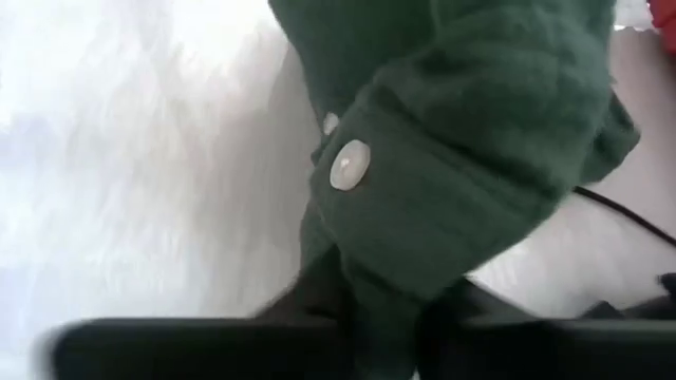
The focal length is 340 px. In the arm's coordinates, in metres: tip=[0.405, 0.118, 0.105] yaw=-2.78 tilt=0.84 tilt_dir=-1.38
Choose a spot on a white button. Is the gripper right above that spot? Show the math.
White button: at (350, 167)
Spot straight below the gripper: (371, 250)
Gap right in the image: about -0.013 m
Gap up in the image: about 0.010 m
Image right, in the arm's axes = (cos(yaw), sin(yaw)) = (cos(-2.78), sin(-2.78)) = (-0.935, -0.354)
Image up, in the arm's axes = (-sin(yaw), cos(yaw)) = (0.354, -0.935)
Move = gap right * image right + gap up * image up = -0.013 * (-0.935, -0.354) + 0.010 * (0.354, -0.935) = (0.016, -0.005) m
New position = tip + move = (0.405, 0.118) + (0.016, -0.005) = (0.421, 0.113) m
Length of the move = sqrt(0.016^2 + (-0.005)^2) = 0.017 m
Lined up (within 0.02 m)? 0.017 < 0.02, so yes
